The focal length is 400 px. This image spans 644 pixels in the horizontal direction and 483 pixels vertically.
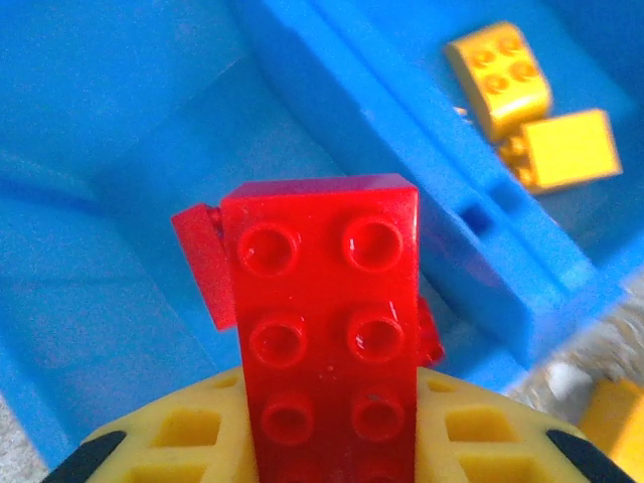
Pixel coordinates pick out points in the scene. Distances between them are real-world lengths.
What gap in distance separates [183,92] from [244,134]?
42mm

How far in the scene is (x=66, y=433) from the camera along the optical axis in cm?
12.2

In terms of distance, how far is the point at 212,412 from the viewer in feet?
0.224

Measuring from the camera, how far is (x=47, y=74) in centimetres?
16.7

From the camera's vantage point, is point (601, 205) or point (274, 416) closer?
point (274, 416)

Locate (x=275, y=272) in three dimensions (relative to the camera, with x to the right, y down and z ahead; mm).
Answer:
(-8, 5, 61)

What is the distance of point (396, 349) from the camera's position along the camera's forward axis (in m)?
0.062

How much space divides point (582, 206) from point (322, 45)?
0.176 meters

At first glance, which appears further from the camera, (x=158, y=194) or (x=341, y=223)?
(x=158, y=194)

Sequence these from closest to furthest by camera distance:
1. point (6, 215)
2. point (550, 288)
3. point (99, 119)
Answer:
point (550, 288) < point (6, 215) < point (99, 119)

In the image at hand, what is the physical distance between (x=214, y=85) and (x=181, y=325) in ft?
0.474

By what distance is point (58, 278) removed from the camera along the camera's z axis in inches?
6.59

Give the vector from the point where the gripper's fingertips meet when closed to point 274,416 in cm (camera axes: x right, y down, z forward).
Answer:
(-1.1, -0.4, -2.3)

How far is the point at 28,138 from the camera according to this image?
7.26 inches

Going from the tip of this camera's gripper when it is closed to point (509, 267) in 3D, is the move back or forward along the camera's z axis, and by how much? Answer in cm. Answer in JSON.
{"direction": "forward", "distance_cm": 1.9}

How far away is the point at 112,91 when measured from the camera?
0.196 m

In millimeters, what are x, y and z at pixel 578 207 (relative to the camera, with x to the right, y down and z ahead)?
(139, -19, 216)

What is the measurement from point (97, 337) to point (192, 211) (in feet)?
0.236

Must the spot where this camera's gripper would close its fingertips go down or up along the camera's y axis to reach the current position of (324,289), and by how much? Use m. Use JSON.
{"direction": "up", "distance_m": 0.028}

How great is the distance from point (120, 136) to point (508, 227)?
212 mm

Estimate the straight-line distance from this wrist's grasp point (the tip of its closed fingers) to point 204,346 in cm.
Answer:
15.4

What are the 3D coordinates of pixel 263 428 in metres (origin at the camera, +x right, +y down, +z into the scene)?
(-0.011, 0.033, 0.070)

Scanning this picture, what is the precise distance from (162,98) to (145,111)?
0.040 feet

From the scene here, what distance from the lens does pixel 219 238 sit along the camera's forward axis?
0.199 meters

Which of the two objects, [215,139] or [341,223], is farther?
[215,139]

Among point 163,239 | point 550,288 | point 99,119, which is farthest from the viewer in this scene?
point 163,239

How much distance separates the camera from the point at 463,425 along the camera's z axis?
66 millimetres
